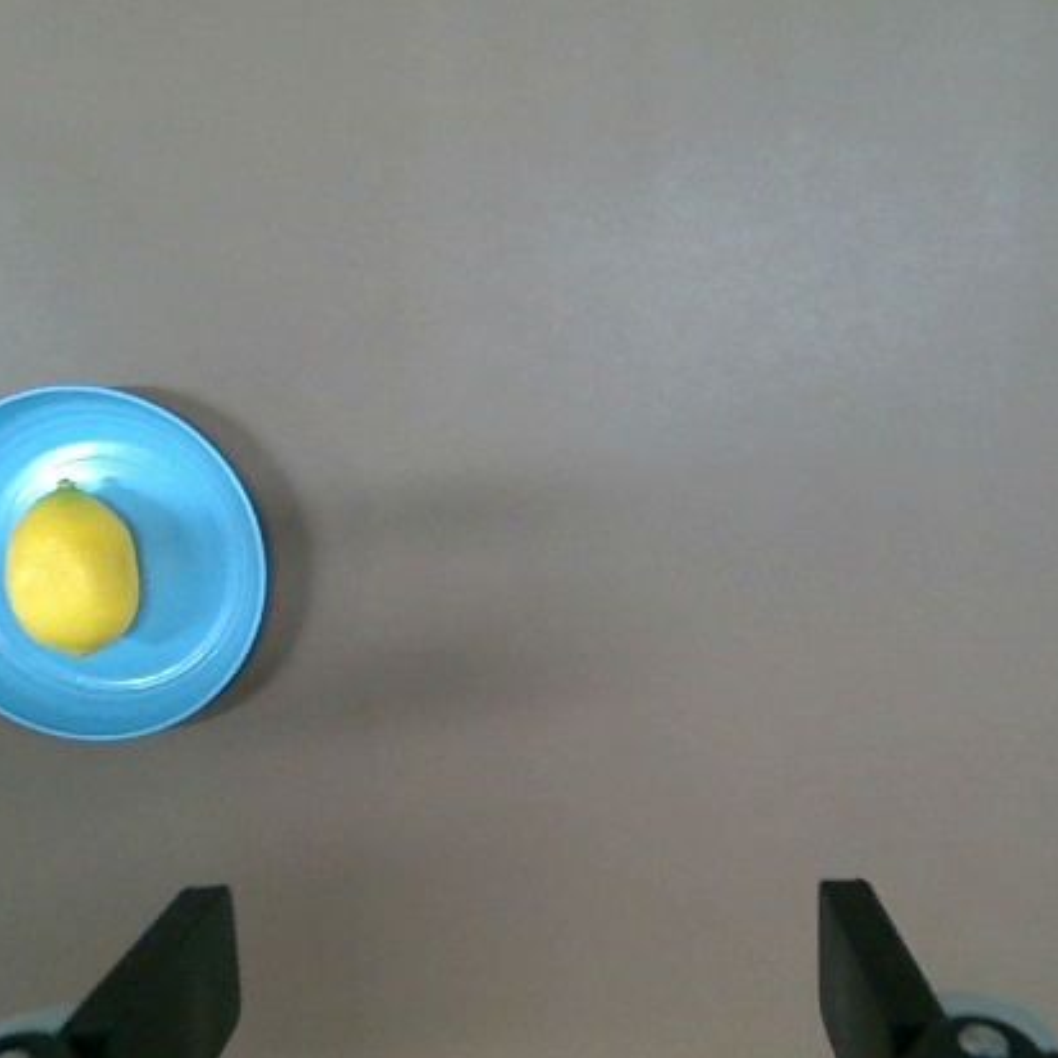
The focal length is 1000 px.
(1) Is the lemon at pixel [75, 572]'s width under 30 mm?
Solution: Nope.
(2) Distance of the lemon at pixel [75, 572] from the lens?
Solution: Roughly 504 mm.
